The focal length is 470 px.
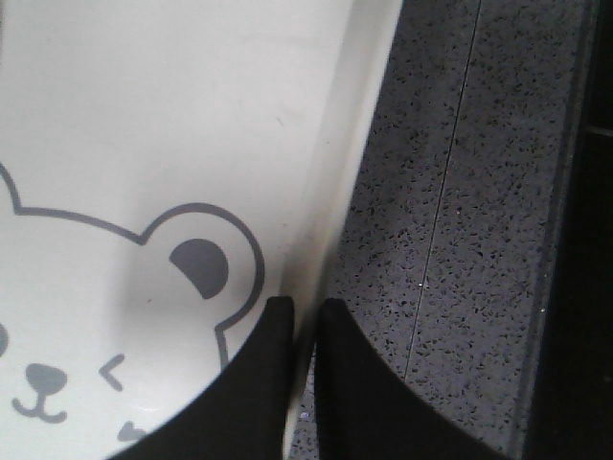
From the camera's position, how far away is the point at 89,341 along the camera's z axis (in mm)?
134

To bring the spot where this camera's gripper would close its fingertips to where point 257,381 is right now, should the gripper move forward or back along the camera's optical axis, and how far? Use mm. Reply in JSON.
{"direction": "back", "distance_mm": 41}

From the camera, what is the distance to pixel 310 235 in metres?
0.132

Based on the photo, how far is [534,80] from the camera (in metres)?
0.254

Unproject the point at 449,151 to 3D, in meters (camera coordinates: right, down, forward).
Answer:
(0.076, -0.032, 0.252)

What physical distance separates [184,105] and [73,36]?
0.036 metres

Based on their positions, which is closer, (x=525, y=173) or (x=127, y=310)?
(x=127, y=310)

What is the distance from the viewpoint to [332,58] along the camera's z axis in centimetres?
13.5

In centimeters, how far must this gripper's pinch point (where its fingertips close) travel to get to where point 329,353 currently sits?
3.1

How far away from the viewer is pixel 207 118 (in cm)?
13.3

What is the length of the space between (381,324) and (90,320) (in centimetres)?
14.8

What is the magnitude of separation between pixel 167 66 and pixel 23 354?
0.090 m

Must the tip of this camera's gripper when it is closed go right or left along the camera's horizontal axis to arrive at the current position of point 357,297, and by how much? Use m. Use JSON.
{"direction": "right", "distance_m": 0.027}

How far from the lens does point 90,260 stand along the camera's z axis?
0.133 m

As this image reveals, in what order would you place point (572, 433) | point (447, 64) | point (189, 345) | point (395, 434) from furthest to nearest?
point (447, 64)
point (572, 433)
point (189, 345)
point (395, 434)

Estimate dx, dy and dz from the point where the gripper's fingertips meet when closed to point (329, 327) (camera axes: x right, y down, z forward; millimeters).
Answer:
(5, -6, -21)

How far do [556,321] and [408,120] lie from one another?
12.4 cm

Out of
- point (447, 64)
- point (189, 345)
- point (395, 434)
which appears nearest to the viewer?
point (395, 434)

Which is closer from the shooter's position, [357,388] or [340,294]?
[357,388]

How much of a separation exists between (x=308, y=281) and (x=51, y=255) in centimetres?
7.2

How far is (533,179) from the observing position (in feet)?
0.811

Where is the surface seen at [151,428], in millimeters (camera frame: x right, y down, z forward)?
(-42, 60, 133)

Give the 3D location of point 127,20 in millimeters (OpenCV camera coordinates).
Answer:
(-49, -53, 133)

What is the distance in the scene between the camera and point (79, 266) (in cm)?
13.4

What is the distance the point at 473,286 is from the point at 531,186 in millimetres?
60

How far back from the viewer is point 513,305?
23.9 centimetres

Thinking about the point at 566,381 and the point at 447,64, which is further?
the point at 447,64
